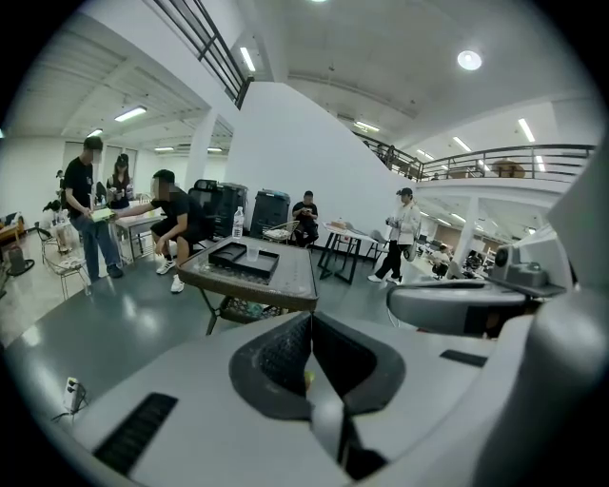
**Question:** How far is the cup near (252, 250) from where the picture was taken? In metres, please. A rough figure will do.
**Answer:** Estimated at 0.68m.

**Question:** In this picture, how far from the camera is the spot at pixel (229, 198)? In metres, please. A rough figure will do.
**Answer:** Looks like 2.22m.

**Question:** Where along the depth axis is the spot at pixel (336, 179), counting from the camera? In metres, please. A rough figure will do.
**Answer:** The camera is 2.89m from the spot at pixel (336, 179).

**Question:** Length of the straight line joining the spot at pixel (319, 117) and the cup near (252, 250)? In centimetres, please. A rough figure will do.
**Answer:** ~336cm

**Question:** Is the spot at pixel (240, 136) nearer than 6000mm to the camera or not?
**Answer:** yes

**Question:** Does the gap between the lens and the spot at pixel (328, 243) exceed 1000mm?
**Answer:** yes

